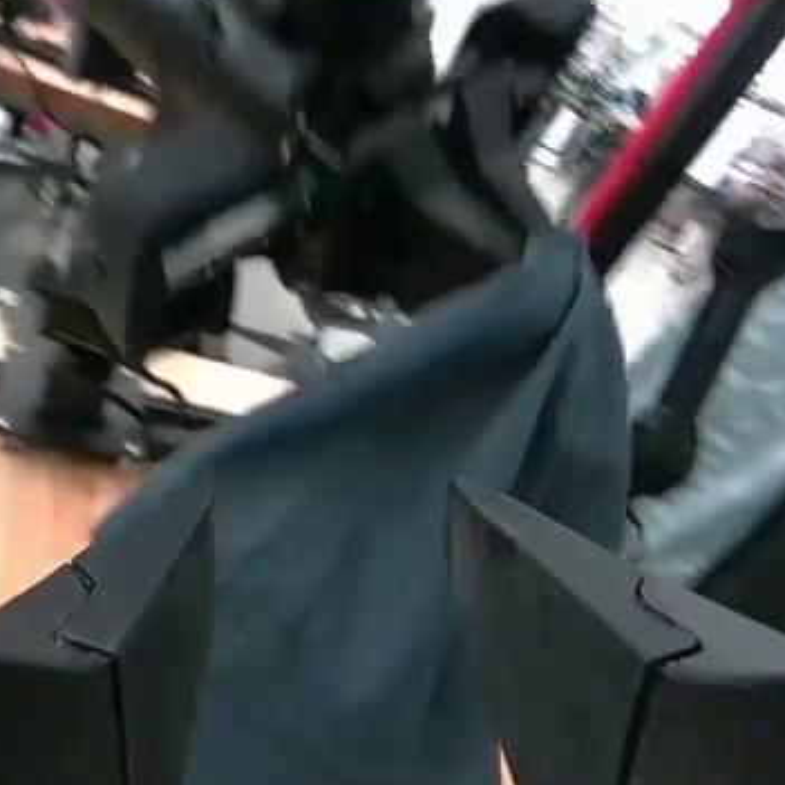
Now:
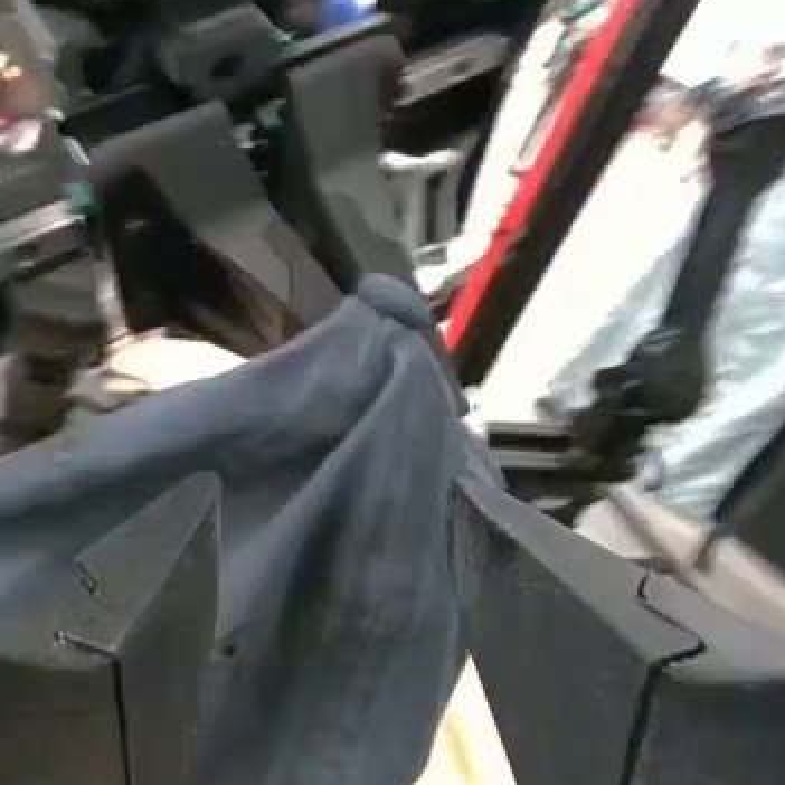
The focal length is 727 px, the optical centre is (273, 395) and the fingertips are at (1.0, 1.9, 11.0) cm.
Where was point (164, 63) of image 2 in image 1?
[369, 88]
